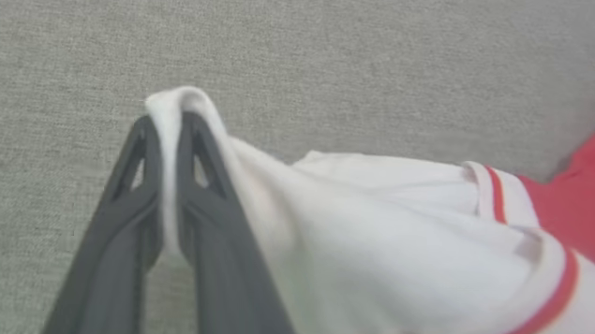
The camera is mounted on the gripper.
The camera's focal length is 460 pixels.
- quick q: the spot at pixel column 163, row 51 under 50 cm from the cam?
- Yes
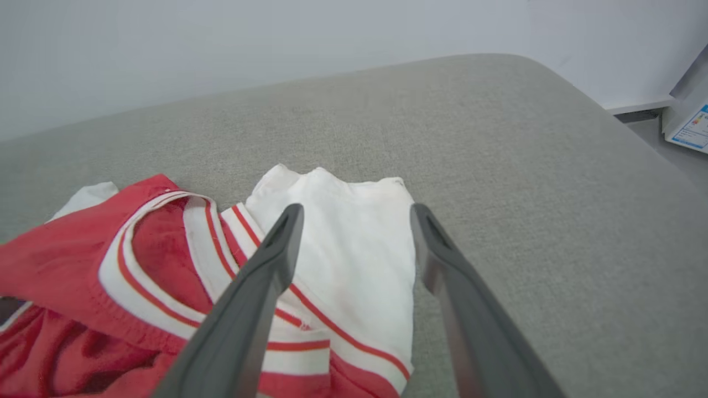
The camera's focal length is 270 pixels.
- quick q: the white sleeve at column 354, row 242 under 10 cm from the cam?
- No
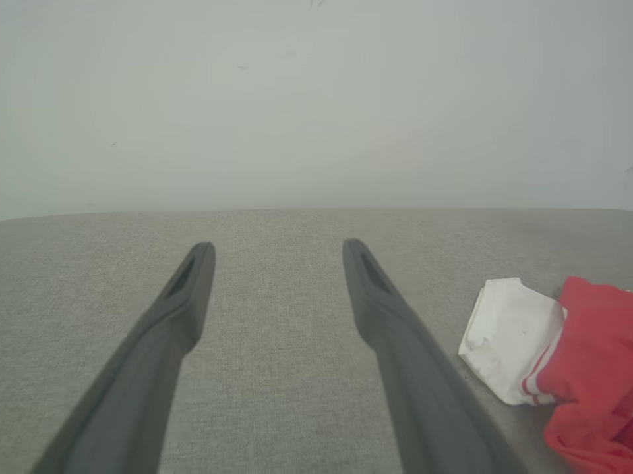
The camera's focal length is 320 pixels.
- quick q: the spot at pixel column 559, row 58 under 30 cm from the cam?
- No
